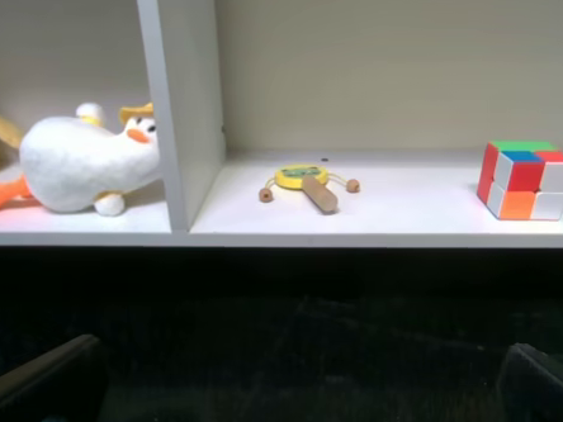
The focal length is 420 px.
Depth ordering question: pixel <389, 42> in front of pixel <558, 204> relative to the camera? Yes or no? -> No
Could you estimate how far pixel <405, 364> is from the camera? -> 12.2 inches
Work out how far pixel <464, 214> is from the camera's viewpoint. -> 13.4 inches
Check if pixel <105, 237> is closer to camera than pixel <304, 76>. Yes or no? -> Yes
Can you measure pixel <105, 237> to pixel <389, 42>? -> 13.1 inches
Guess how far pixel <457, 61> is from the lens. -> 17.1 inches
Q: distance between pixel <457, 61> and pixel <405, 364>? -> 12.5 inches
